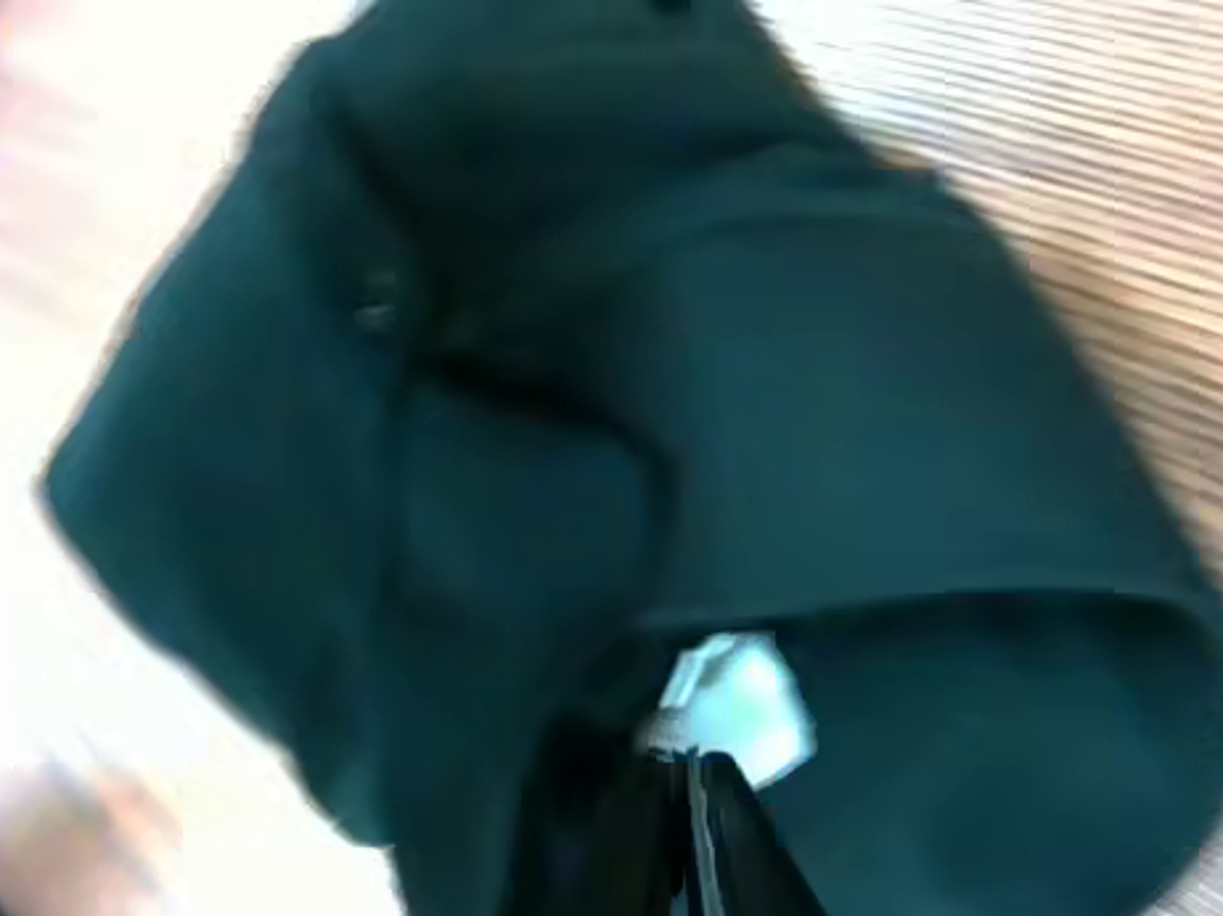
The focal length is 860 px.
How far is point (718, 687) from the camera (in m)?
0.14
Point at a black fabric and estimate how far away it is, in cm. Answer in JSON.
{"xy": [636, 395], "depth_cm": 16.0}
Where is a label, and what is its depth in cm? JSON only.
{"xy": [739, 705], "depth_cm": 14.4}
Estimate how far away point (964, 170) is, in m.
0.16
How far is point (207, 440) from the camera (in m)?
0.18
